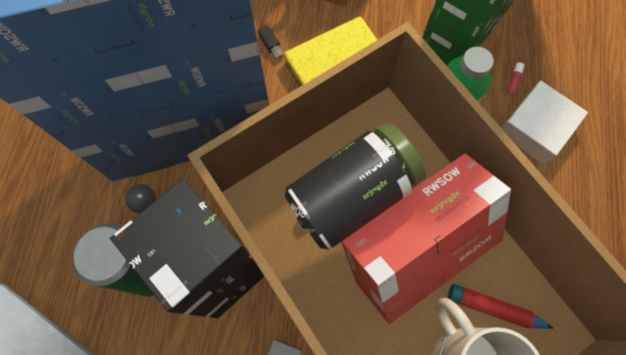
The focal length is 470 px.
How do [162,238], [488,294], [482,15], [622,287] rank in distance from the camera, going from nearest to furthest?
[162,238] → [622,287] → [482,15] → [488,294]

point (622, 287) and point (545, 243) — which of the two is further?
point (545, 243)

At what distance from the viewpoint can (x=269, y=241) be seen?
531mm

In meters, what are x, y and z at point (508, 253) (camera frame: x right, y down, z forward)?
(0.220, 0.085, 0.528)

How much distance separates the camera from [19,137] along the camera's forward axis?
573mm

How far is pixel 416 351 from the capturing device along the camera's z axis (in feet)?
1.627

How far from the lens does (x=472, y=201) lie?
17.23 inches

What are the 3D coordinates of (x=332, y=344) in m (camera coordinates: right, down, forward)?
(0.021, 0.176, 0.498)

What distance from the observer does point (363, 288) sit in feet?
1.607

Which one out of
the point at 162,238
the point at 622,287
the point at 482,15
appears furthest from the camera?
the point at 482,15

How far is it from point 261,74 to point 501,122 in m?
0.320

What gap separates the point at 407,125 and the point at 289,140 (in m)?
0.148

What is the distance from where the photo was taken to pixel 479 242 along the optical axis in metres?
0.476

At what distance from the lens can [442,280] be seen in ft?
1.592

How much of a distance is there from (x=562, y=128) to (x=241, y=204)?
0.381 meters

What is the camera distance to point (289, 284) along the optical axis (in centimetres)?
51.7

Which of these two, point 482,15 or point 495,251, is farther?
point 495,251

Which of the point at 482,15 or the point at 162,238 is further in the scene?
the point at 482,15

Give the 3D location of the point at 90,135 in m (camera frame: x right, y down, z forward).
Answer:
(-0.209, -0.039, 0.441)

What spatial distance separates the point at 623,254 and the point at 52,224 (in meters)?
0.650

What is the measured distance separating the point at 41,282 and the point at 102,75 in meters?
0.285

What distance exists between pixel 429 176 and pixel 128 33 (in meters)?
0.363

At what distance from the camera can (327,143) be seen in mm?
568
